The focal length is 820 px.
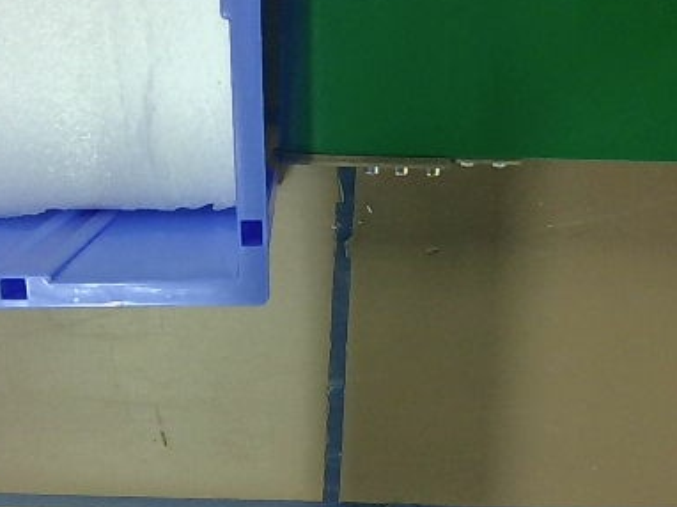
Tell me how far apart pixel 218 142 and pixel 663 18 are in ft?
0.692

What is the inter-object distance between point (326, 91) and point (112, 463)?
268mm

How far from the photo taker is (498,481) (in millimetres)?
504

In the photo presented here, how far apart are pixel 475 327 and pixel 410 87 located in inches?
6.57

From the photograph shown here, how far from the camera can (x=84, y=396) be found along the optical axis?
18.82 inches

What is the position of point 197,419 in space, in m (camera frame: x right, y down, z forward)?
(-0.084, 0.099, 0.485)

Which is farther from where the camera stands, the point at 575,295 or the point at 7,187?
the point at 575,295

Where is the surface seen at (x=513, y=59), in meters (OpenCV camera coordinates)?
(0.076, -0.085, 0.369)

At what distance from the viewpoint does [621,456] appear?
504 millimetres

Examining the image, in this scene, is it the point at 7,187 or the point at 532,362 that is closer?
the point at 7,187

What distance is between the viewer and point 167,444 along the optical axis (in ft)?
1.601

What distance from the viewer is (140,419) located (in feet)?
1.585

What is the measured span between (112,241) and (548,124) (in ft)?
0.667

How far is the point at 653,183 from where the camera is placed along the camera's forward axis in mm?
464

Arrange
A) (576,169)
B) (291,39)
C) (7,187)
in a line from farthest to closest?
(576,169), (7,187), (291,39)

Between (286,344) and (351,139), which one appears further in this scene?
(286,344)

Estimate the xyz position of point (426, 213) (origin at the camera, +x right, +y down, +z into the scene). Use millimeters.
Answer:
(49, -22, 461)

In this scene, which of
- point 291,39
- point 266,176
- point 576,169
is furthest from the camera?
point 576,169

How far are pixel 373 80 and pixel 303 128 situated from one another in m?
0.037

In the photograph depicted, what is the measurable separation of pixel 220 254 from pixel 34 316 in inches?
6.76

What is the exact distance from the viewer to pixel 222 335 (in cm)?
47.3

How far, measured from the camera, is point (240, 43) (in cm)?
30.2

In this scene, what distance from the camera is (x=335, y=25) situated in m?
0.362
